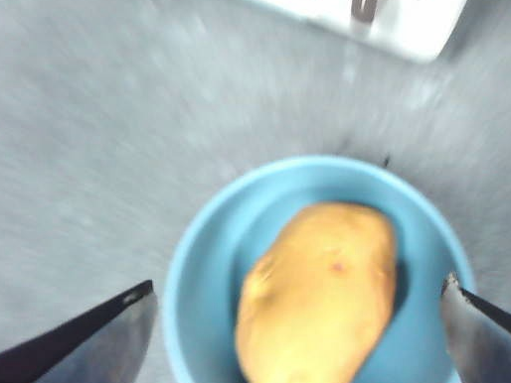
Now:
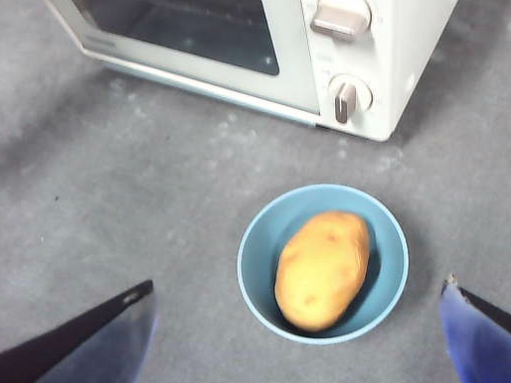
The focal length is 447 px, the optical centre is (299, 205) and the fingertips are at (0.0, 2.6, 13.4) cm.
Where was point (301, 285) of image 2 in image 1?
[282, 355]
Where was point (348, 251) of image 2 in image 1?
[365, 294]
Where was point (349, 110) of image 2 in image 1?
[379, 3]
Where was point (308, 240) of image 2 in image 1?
[295, 269]
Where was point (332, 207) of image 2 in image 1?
[336, 195]
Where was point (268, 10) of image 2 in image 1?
out of view
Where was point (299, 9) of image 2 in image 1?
out of view
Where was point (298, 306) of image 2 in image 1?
out of view
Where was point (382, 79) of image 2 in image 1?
out of view
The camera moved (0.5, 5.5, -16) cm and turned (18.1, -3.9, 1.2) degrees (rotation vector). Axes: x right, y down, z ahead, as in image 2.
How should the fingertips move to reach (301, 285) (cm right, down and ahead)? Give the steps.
Match in image 1: (282, 355)
Lens distortion: small
With the camera's turn undone = (282, 355) rotated by (-18.1, 3.9, -1.2) degrees = (318, 538)
Disparity in y = 538 − 285 = 253 px
Pixels from centre = 538 − 205 = 333 px
Depth = (focal length × move down − pixels from centre × move ahead) ÷ disparity = (447 × 5.5 − 333 × (-16)) ÷ 253 = (2458.5 − (-5328)) ÷ 253 = 7786.5 ÷ 253 = 30.8 cm
Right of the camera = (x − centre x) × depth ÷ focal length = (301 − 299) × 30.8 ÷ 447 = 0.1 cm
Down from the camera = (y − centre y) × depth ÷ focal length = (285 − 205) × 30.8 ÷ 447 = 5.5 cm
From the fingertips = (right, down, depth) − fingertips = (0.1, 5.5, 30.8) − (0.0, 2.6, 13.4) = (0.1, 2.9, 17.4) cm
Between the fingers? no
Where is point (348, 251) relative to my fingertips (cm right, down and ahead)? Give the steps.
Match in image 1: (365, 294)
Lens distortion: small
With the camera's turn undone = (365, 294) rotated by (-18.1, 3.9, -1.2) degrees = (411, 457)
Disparity in y = 457 − 251 = 206 px
Pixels from centre = 457 − 205 = 252 px
Depth = (focal length × move down − pixels from centre × move ahead) ÷ disparity = (447 × 5.5 − 252 × (-16)) ÷ 206 = (2458.5 − (-4032)) ÷ 206 = 6490.5 ÷ 206 = 31.5 cm
Right of the camera = (x − centre x) × depth ÷ focal length = (348 − 299) × 31.5 ÷ 447 = 3.5 cm
Down from the camera = (y − centre y) × depth ÷ focal length = (251 − 205) × 31.5 ÷ 447 = 3.2 cm
From the fingertips = (right, down, depth) − fingertips = (3.5, 3.2, 31.5) − (0.0, 2.6, 13.4) = (3.5, 0.6, 18.1) cm
Between the fingers? no
